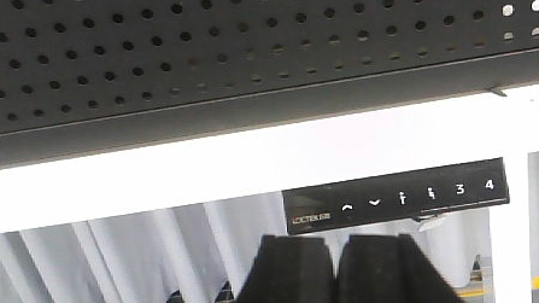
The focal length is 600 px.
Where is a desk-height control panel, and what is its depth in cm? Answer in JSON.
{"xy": [398, 200], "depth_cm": 34.3}
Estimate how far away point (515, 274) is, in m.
0.713
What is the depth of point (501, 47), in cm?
33.5
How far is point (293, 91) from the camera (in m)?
0.345
